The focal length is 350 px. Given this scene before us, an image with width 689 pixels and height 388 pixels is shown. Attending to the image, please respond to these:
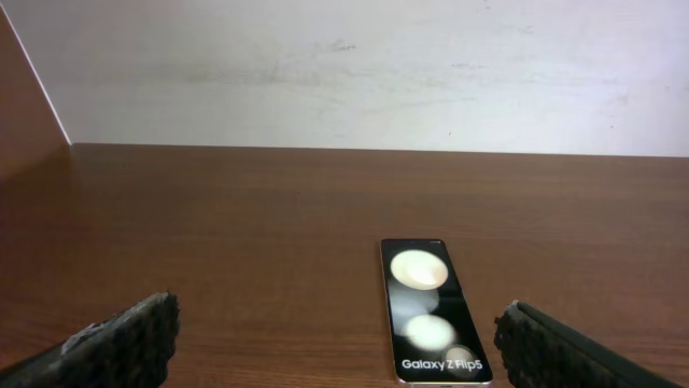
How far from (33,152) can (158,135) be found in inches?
7.54

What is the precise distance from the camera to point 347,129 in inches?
23.76

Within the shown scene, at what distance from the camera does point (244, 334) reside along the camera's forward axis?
286mm

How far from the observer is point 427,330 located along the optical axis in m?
0.284

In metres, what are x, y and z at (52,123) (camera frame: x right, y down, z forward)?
(-0.519, -0.126, 0.613)

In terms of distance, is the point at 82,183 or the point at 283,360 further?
the point at 82,183

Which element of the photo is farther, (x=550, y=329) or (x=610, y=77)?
(x=610, y=77)

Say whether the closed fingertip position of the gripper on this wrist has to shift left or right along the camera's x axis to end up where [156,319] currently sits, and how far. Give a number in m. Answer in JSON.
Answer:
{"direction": "left", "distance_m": 0.045}

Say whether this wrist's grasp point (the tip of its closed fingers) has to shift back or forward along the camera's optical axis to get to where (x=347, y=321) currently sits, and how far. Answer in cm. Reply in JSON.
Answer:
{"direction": "forward", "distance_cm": 20.2}

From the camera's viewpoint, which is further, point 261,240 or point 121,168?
point 121,168

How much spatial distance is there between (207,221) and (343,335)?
0.234m

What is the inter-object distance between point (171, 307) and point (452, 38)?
0.545 metres

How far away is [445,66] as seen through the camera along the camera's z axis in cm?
54.2

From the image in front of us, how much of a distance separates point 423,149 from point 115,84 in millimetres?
538

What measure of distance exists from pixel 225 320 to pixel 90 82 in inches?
21.00

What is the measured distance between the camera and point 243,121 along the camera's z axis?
0.607 m

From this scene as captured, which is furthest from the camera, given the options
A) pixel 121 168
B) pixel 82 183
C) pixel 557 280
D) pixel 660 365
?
pixel 121 168

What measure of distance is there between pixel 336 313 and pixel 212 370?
10.6 centimetres

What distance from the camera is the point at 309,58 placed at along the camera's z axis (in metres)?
0.548

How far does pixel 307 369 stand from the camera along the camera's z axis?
25.9cm

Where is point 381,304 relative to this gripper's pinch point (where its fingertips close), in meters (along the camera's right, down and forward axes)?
(0.034, 0.065, 0.219)

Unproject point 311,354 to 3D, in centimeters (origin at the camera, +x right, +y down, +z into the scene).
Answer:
(-2.6, 12.4, 27.1)

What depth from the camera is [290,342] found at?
0.280 meters

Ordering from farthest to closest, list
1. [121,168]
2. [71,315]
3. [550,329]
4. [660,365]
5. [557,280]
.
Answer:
1. [121,168]
2. [557,280]
3. [71,315]
4. [660,365]
5. [550,329]

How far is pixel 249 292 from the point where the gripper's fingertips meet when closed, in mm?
254

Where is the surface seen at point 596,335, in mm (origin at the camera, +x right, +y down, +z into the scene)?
(207, 116, 284)

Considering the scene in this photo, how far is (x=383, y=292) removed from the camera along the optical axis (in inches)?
12.84
